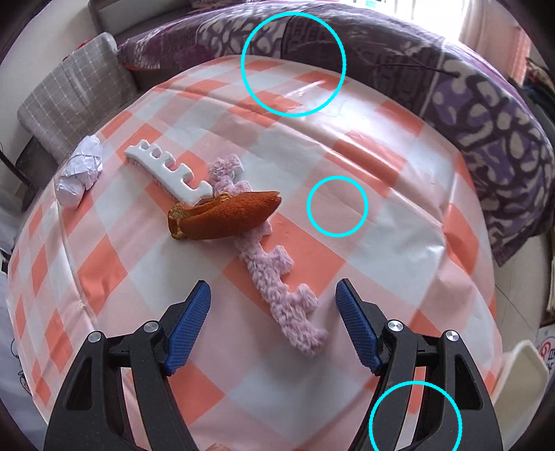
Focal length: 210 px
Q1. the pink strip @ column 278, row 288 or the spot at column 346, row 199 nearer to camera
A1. the pink strip @ column 278, row 288

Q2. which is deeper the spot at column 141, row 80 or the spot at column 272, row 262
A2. the spot at column 141, row 80

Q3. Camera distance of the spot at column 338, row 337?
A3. about 10.7 cm

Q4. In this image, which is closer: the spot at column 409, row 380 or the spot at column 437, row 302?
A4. the spot at column 409, row 380

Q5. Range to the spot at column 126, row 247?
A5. about 14.6 cm

